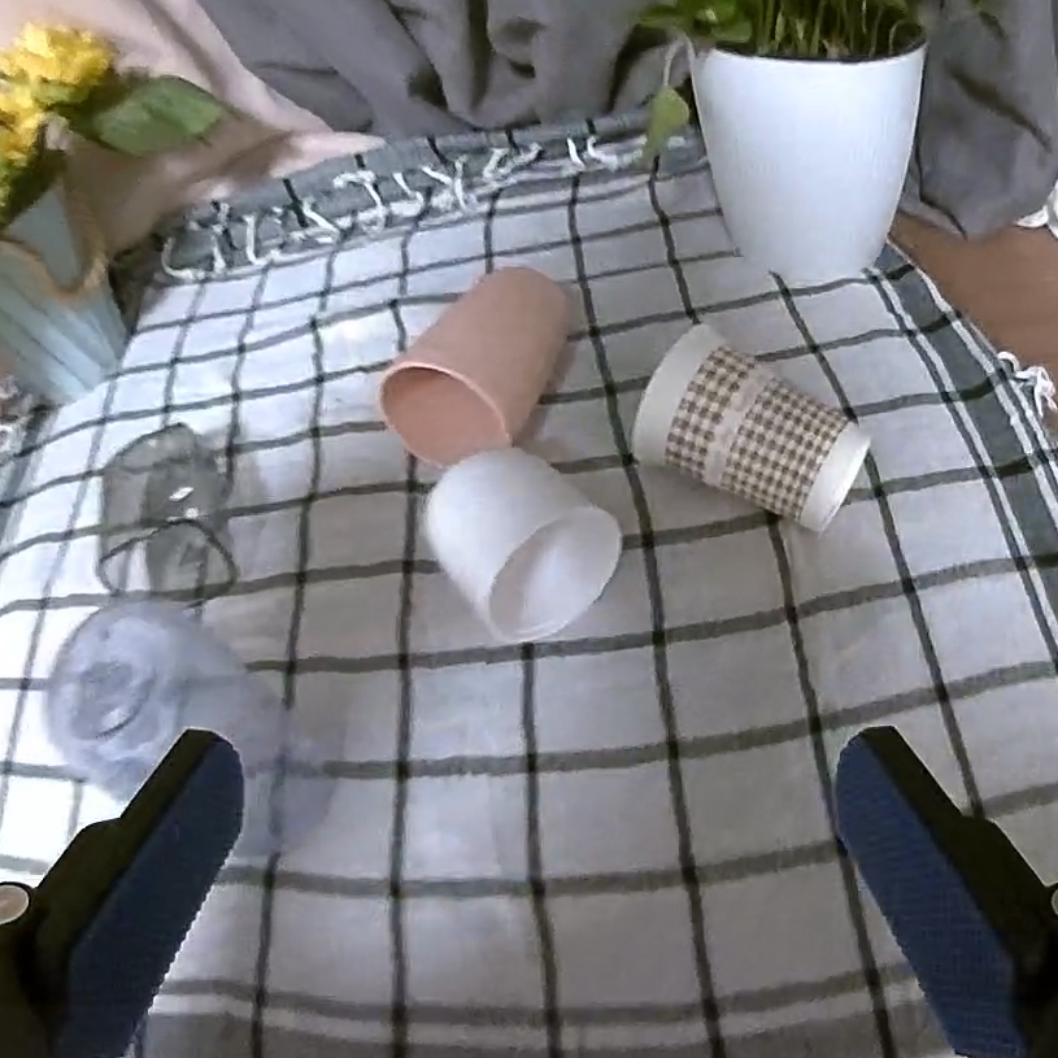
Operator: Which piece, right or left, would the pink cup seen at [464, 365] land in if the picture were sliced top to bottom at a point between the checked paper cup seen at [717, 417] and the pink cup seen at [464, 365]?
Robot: left
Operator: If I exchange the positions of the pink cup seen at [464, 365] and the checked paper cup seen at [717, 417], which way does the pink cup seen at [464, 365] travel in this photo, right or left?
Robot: right
